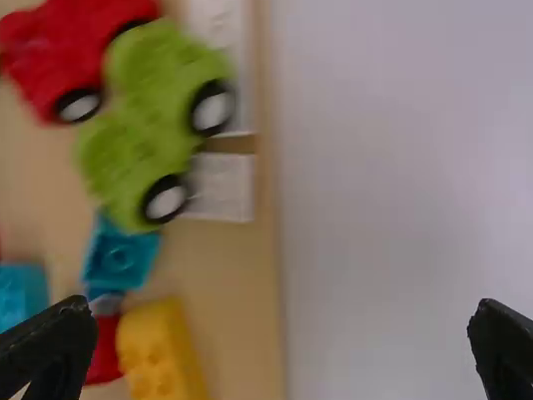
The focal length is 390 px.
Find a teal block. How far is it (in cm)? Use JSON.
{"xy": [119, 252], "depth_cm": 20.3}
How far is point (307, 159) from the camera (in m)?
0.19
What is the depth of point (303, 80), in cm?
18.8
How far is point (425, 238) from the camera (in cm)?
17.6
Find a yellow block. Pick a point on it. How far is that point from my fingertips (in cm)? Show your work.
Where the fingertips would meet: at (281, 319), depth ≈ 9.5 cm
Yellow block: at (162, 357), depth ≈ 19.6 cm
Ahead = object depth − fingertip depth = 19.6 − 9.5 = 10.1 cm
Right of the fingertips ≈ -6.0 cm
Down from the fingertips ≈ 5.6 cm
Straight-line distance = √(ahead² + right² + down²) = √(10.1² + (-6.0)² + 5.6²) = 13.0 cm
